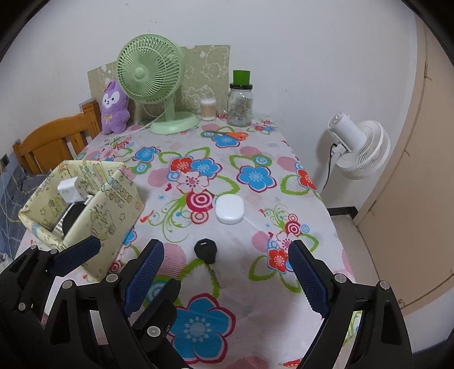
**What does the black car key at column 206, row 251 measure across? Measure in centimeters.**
about 3.3 cm

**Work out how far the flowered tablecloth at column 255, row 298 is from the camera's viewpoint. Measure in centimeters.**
about 18.6 cm

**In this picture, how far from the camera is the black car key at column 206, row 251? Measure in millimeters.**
about 230 mm

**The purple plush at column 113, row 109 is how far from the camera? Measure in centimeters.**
about 48.4 cm

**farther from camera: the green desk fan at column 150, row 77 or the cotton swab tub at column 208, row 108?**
the cotton swab tub

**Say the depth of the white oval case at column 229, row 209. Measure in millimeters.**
about 268 mm

